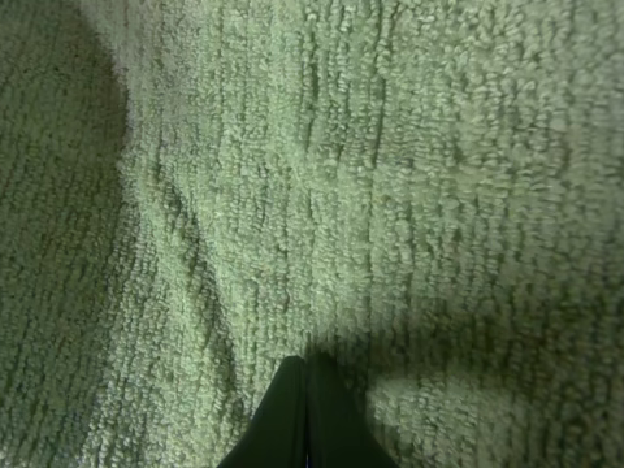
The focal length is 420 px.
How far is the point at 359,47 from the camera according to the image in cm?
8.7

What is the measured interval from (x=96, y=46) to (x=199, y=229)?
2.53 inches

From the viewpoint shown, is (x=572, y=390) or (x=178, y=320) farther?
(x=178, y=320)

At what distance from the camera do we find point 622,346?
0.233ft

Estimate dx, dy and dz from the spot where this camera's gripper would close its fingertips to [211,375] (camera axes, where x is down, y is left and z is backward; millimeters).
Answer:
(-1, 22, -5)

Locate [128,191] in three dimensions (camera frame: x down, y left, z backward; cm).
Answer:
(-1.1, 5.0, -11.3)

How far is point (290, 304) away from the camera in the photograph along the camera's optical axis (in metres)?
0.092

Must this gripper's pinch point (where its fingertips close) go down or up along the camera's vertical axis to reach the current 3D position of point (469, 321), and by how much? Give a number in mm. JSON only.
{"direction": "up", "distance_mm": 18}

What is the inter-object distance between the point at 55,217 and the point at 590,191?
0.423 feet

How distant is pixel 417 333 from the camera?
0.081 m

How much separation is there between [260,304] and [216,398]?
0.027 m

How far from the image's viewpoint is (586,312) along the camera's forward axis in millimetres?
73

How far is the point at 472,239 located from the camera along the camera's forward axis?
78 mm

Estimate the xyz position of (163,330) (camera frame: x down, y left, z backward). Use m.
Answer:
(0.025, 0.038, -0.107)

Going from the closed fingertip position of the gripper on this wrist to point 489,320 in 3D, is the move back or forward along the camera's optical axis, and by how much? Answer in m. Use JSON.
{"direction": "back", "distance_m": 0.017}

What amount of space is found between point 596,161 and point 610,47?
0.065ft

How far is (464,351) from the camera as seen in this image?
79 millimetres

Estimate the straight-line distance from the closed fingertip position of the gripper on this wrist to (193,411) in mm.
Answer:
30

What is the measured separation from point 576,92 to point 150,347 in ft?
0.358

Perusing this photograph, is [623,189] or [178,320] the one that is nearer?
[623,189]

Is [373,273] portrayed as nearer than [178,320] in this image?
Yes

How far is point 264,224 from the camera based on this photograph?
0.094m

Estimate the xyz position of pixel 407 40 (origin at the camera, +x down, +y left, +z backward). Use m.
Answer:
(-0.039, -0.019, -0.084)

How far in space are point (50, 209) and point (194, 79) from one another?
57 millimetres

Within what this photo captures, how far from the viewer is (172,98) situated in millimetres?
106
